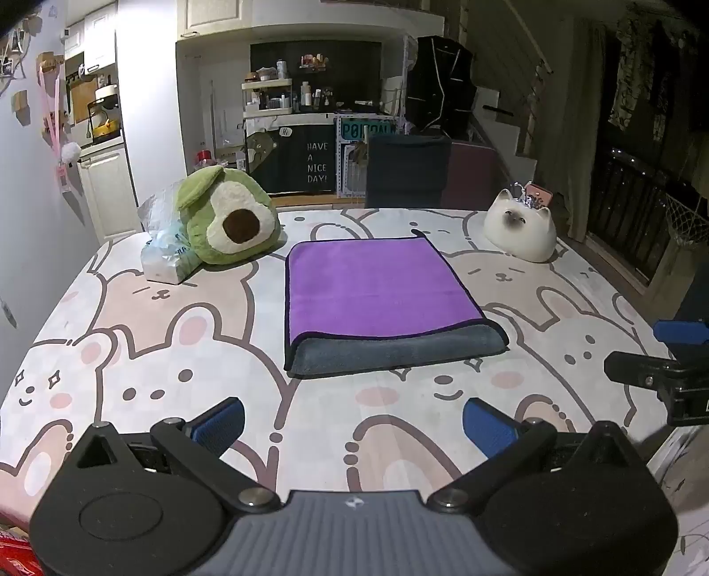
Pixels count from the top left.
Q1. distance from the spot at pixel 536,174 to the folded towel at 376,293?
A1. 2998 millimeters.

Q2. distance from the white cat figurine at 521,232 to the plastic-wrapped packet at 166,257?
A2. 683 millimeters.

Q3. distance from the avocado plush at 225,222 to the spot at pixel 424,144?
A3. 1064 millimeters.

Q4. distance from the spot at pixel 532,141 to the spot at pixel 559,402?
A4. 2595 millimeters.

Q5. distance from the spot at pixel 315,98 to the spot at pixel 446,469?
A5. 2224 millimeters.

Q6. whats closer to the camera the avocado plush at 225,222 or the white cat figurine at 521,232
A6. The avocado plush.

